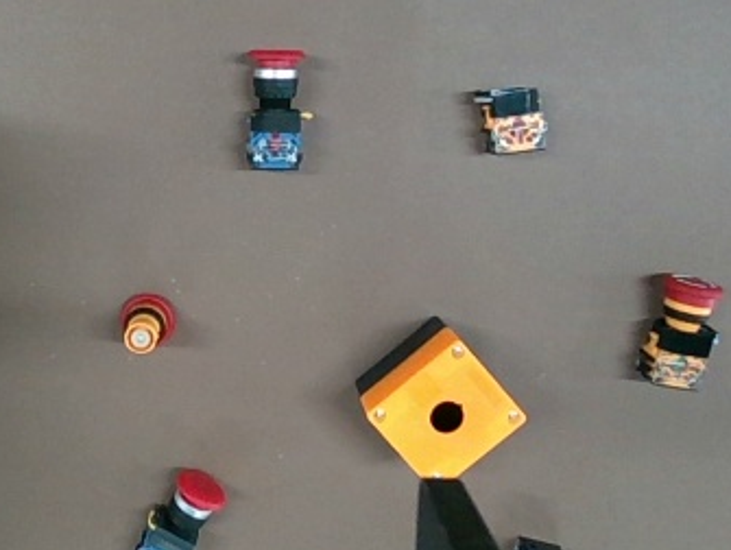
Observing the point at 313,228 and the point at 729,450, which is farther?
the point at 729,450

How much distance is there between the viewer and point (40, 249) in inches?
22.15

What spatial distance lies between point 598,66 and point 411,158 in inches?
5.52

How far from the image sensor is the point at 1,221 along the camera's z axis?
55.5 centimetres

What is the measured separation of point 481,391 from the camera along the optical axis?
1.840 feet

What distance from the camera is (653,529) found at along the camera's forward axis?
67.2 cm

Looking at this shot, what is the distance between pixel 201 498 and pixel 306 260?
0.180 metres

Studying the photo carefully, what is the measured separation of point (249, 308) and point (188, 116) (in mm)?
140

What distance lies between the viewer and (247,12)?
550mm

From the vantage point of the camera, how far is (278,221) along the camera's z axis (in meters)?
0.583

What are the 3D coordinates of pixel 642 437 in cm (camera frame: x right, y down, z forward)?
(19.7, 11.6, 65.5)

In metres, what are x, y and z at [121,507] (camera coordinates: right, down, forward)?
(-0.179, 0.170, 0.610)

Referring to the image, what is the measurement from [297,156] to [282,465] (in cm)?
22.8

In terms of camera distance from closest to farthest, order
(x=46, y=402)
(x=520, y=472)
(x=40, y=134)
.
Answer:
(x=40, y=134) → (x=46, y=402) → (x=520, y=472)

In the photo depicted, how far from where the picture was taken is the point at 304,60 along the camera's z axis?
562 mm

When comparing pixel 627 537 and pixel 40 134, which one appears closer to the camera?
pixel 40 134

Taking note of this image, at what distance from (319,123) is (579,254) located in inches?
8.03

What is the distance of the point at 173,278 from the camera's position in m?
0.580

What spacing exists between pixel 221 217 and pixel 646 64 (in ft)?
1.006

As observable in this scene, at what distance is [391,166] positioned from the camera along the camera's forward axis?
23.07 inches

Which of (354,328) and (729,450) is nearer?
(354,328)

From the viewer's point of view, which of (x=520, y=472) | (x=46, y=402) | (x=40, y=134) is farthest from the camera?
(x=520, y=472)

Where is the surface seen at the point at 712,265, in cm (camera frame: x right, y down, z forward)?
(24.0, -0.8, 63.4)
